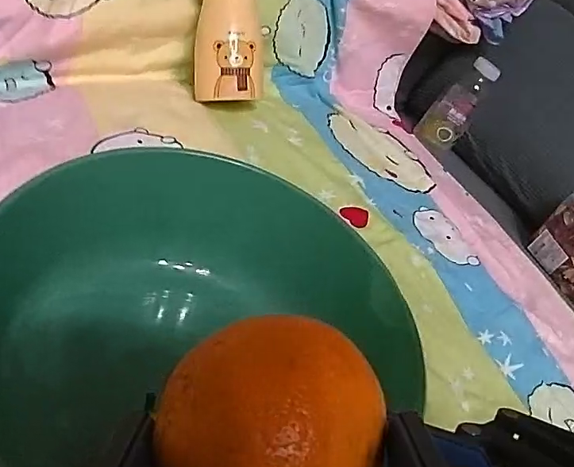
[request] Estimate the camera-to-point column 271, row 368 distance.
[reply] 0.100 m
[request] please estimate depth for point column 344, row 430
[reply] 0.100 m
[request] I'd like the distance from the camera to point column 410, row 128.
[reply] 0.734 m
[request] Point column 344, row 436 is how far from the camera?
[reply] 0.099 m
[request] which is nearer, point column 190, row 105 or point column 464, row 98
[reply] point column 190, row 105
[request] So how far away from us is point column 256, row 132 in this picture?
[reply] 0.474 m
